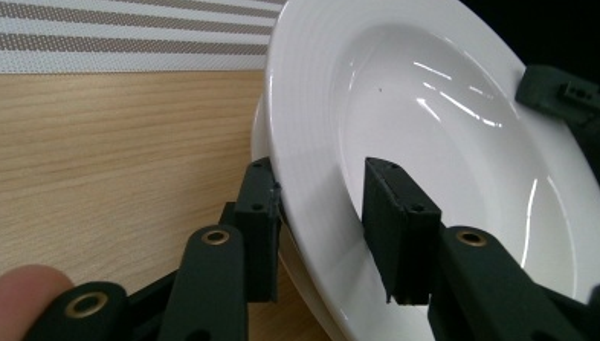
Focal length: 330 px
Query: The spot at pixel (121, 251) further away than the top plate near (428, 150)?
Result: No
Query: does the camera sit more than 49 mm from the spot at pixel (100, 263)
Result: Yes
Query: Give me the range from the camera to the spot at pixel (113, 8). Report lengths in mm. Digits only.
Result: 191
Query: What is the direct line distance between the spot at pixel (113, 8) and the top plate near (428, 150)? Report lengths in mm. Digits only.
Result: 200
Query: Which of these is closer to the viewer: the spot at pixel (368, 28) or the spot at pixel (487, 138)?
Result: spot at pixel (368, 28)
Query: Could you estimate how far the spot at pixel (158, 19) is from the camera? Report lengths in mm. Digits only.
Result: 204
